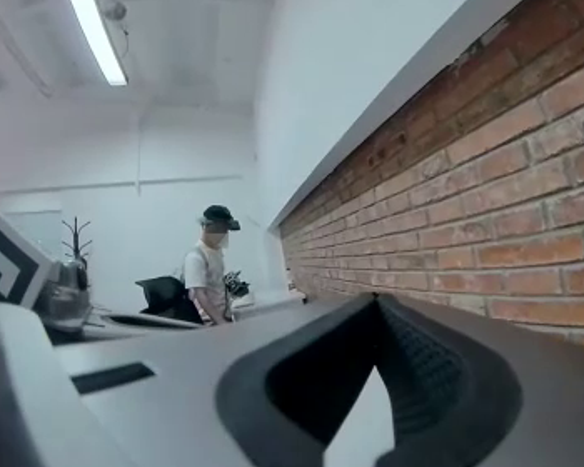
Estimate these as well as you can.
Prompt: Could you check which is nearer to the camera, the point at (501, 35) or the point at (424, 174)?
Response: The point at (501, 35).

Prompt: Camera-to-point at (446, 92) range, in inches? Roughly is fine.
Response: Approx. 17 inches.

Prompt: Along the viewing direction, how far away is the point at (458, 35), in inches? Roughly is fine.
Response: Approx. 11 inches.

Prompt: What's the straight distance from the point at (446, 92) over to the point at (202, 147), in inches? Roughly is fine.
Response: Approx. 131 inches.

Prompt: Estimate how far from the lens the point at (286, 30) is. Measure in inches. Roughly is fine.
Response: Approx. 49 inches.

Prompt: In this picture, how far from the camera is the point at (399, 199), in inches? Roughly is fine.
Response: Approx. 27 inches.

